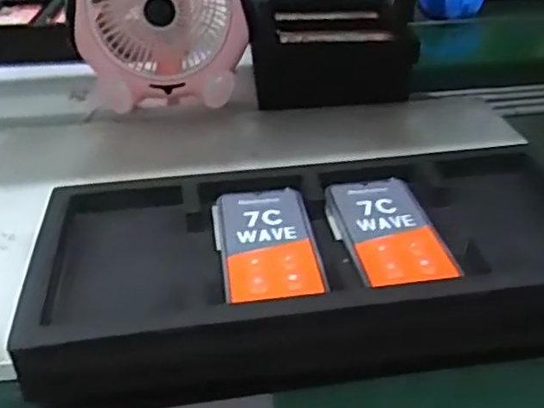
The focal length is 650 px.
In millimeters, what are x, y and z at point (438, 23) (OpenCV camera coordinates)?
(342, -371, 1338)

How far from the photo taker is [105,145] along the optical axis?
833 millimetres

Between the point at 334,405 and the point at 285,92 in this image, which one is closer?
the point at 334,405

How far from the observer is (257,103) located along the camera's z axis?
3.085 ft

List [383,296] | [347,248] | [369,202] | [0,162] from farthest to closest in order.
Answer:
[0,162] → [369,202] → [347,248] → [383,296]

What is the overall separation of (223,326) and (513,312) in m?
0.213

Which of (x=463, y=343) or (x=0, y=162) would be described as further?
(x=0, y=162)

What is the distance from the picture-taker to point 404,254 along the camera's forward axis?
524 millimetres

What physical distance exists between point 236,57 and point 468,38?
0.639 m

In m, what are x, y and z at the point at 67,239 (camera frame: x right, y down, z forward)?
(-0.168, 0.029, 0.539)

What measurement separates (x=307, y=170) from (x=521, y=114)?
43.1cm

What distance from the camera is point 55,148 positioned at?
2.674 feet

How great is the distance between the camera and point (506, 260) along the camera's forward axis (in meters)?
0.509

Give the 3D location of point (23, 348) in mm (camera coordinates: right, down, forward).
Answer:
(-163, 95, 432)

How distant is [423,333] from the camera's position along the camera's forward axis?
48.4 cm

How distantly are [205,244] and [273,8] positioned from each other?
60.0cm

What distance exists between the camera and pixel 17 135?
84.7cm

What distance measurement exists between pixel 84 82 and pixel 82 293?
0.609 metres

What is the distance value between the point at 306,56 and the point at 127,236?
0.468 m

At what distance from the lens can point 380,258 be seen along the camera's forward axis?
0.522 m

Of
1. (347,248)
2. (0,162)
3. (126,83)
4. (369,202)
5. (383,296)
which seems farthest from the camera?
(126,83)

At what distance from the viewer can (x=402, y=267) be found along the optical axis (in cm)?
50.8

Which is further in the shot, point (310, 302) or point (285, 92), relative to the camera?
point (285, 92)
